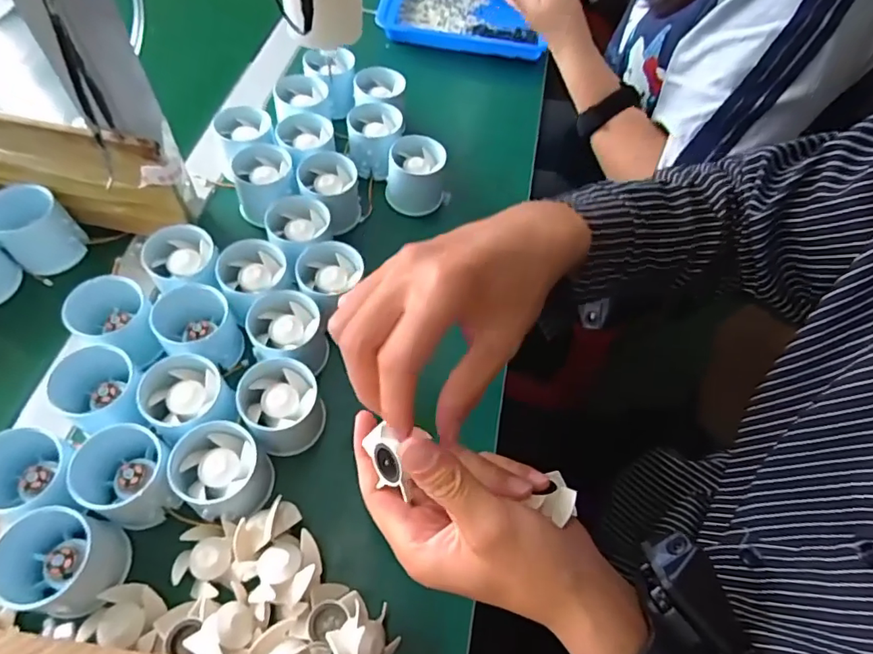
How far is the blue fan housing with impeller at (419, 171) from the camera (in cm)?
48.9
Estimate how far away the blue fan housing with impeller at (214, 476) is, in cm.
33.8
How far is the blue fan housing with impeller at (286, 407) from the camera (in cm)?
36.2
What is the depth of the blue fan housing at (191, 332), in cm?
38.5
